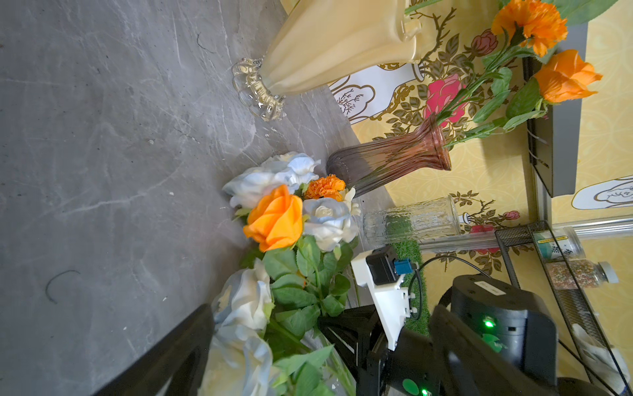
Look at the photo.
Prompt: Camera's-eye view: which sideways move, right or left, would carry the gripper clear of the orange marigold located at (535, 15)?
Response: left

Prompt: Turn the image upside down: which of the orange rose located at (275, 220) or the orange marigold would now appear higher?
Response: the orange rose

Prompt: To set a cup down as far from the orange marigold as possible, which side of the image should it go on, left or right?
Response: left

